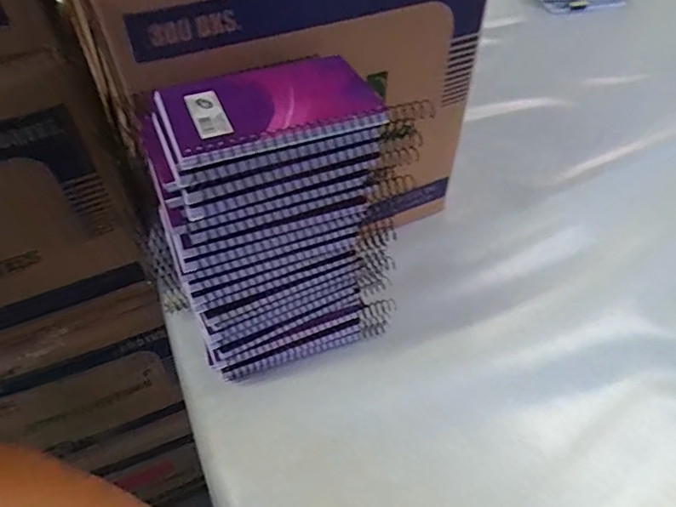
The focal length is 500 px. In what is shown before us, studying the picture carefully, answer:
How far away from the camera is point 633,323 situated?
0.492 meters

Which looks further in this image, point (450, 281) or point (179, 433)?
point (179, 433)

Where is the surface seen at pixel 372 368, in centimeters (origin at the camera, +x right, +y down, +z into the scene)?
(3.1, 10.2, 44.7)

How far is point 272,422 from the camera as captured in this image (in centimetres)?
41.3

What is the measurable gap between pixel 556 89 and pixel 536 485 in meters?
0.858

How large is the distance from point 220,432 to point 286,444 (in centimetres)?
5.7

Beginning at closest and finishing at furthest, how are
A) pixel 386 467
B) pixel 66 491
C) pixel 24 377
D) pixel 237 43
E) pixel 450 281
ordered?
1. pixel 66 491
2. pixel 237 43
3. pixel 386 467
4. pixel 450 281
5. pixel 24 377

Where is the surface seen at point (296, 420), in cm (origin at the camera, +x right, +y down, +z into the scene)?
(-3.4, 13.7, 41.3)

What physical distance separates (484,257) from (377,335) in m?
0.160

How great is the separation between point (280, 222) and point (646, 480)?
1.108ft

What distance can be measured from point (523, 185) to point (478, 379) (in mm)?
357

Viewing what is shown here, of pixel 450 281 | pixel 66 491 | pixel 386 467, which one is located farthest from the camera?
pixel 450 281

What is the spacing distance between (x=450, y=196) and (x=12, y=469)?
1.603ft

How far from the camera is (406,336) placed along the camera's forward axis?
470mm

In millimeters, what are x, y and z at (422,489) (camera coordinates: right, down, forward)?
(63, 177, 377)

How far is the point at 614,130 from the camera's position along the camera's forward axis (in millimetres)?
855

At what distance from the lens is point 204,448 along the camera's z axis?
0.407 metres

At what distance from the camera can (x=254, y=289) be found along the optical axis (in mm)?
376

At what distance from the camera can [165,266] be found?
0.447 meters

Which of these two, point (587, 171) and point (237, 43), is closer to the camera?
point (237, 43)

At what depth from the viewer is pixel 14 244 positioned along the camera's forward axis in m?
0.502

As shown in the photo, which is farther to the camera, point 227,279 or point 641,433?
point 641,433

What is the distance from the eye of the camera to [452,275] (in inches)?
20.43
